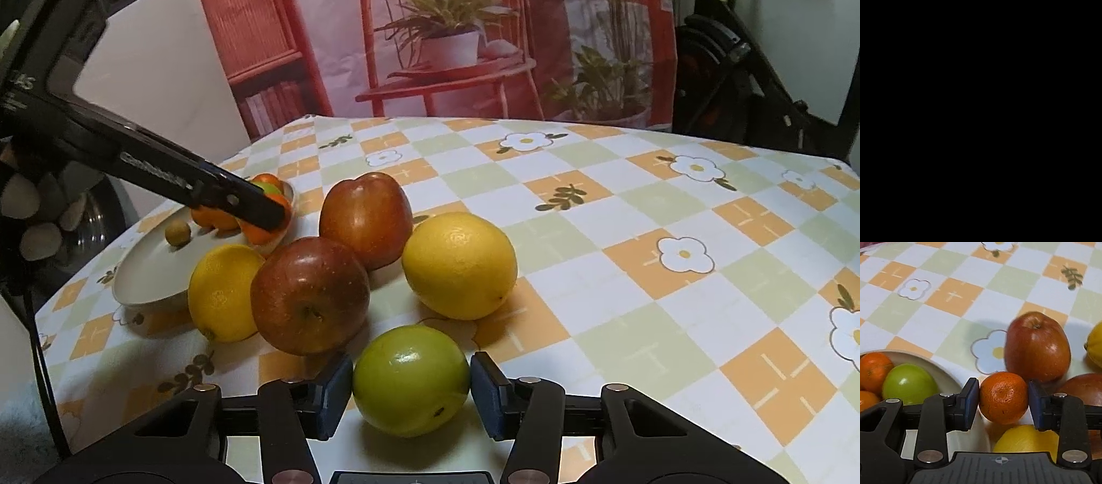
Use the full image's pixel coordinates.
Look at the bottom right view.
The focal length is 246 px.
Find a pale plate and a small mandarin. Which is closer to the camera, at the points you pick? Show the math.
Pale plate: pixel (936, 369), depth ≈ 21.0 cm
Small mandarin: pixel (1004, 397), depth ≈ 15.1 cm
Comparison: 15.1 < 21.0
Closer to the camera: small mandarin
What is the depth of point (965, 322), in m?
0.28
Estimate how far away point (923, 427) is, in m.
0.08
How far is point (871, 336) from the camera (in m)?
0.26
